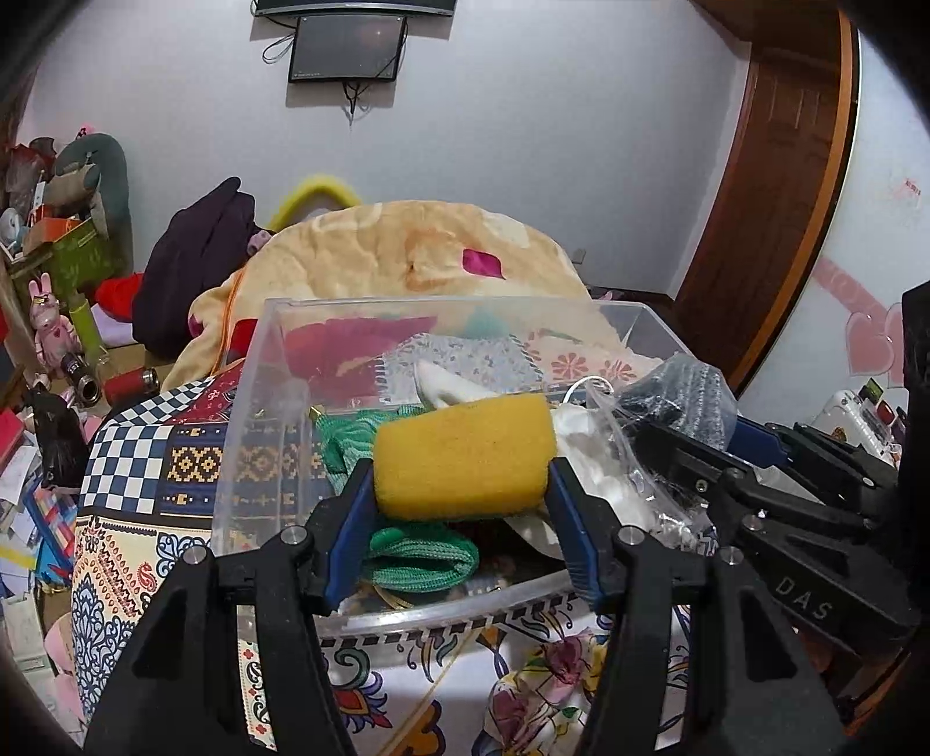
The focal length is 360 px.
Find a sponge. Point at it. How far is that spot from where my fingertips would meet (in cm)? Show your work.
Where the fingertips would meet: at (464, 469), depth ≈ 13.1 cm
Sponge: at (462, 457), depth ≈ 10.9 cm
Forward = object depth - fingertip depth = 10.9 - 13.1 = -2.2 cm
Right of the fingertips ≈ -0.1 cm
Down from the fingertips ≈ -0.9 cm
Total distance = √(forward² + right² + down²) = √((-2.2)² + (-0.1)² + (-0.9)²) = 2.4 cm
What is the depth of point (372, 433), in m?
0.148
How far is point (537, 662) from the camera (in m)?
0.110
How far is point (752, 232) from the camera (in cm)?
140.0
